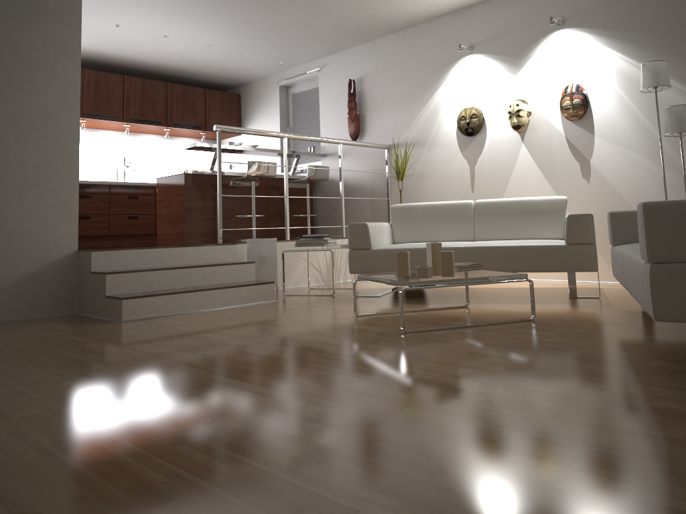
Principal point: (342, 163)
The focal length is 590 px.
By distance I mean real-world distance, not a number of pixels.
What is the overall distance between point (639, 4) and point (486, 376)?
407 cm

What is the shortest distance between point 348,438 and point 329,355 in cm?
100

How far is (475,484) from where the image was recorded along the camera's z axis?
3.87ft

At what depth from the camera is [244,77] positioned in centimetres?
856

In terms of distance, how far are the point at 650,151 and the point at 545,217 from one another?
106 centimetres

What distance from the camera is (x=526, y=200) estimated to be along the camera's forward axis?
4747mm

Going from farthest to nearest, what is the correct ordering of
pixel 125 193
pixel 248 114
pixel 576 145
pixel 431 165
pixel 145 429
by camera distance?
pixel 248 114 > pixel 125 193 > pixel 431 165 > pixel 576 145 > pixel 145 429

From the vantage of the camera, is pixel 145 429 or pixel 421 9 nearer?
pixel 145 429

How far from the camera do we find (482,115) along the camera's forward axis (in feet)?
19.4

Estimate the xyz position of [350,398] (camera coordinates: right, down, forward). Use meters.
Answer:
(0.02, 0.73, 1.82)

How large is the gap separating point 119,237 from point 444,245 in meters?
4.83

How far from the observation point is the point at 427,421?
1.58m

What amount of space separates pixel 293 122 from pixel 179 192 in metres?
2.39

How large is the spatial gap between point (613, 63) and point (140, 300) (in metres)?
4.21

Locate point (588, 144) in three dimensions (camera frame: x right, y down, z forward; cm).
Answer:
(216, -17, 515)

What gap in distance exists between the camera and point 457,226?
15.9ft

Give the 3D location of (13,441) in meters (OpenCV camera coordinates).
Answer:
(-0.86, 0.73, 1.53)

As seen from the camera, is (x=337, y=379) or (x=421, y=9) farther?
(x=421, y=9)

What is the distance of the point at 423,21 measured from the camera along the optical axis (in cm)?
650

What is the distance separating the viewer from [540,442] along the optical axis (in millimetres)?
1391

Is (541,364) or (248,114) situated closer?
(541,364)

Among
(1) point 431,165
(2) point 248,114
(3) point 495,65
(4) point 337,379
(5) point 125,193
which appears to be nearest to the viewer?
(4) point 337,379

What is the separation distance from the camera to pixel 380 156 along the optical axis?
690 cm
